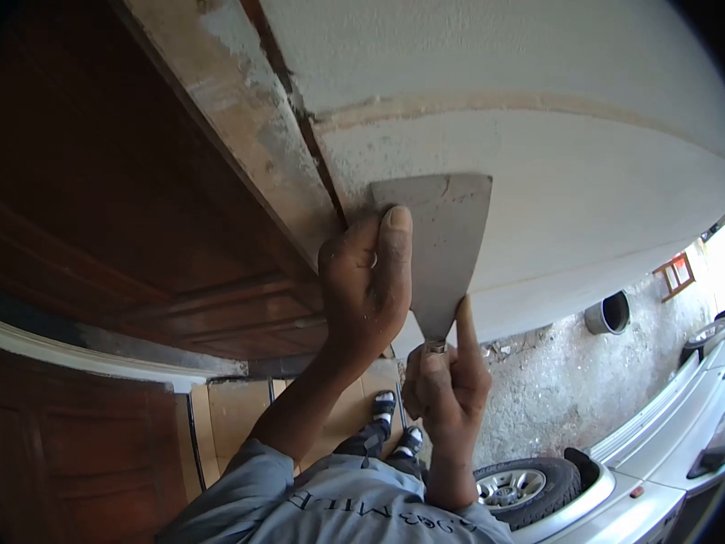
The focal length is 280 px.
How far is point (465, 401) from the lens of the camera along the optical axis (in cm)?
18.8

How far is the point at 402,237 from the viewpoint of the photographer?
0.152 metres

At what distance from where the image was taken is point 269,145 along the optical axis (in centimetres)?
11.5

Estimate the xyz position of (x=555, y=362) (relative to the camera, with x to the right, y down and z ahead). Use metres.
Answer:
(1.292, 0.576, 1.445)

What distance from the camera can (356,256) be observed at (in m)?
0.159

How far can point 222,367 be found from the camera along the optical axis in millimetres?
1230

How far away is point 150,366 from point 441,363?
3.590 ft

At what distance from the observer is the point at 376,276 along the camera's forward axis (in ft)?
0.523

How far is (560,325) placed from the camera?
155.6 centimetres

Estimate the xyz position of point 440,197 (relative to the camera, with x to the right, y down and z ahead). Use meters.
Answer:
(0.045, -0.044, 0.154)

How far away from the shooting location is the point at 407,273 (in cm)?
15.5

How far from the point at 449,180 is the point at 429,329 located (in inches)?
4.20

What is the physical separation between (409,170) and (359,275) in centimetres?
6.5

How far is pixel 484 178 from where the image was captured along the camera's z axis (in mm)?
148

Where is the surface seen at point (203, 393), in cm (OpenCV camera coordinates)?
(-83.0, 63.5, 118.7)
